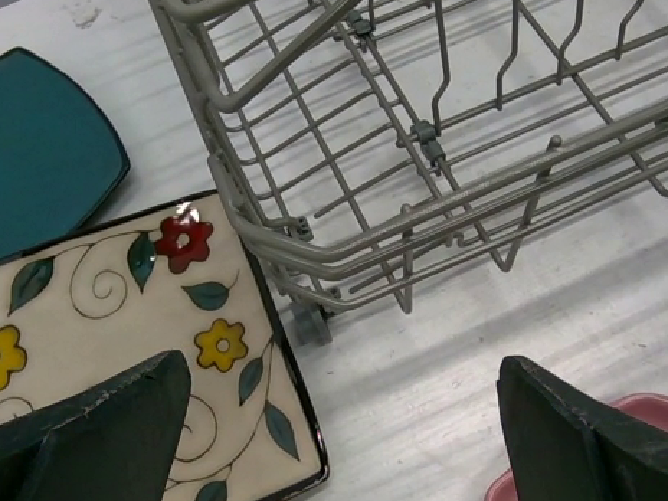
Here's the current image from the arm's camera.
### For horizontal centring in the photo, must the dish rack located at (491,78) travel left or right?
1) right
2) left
2

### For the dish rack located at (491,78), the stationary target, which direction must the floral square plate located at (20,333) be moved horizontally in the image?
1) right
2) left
1

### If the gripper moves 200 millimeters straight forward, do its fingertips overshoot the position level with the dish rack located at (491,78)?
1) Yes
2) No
2

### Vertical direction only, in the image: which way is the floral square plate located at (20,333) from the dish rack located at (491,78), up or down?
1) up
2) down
2

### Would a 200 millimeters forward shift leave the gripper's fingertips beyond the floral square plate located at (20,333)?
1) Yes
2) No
1

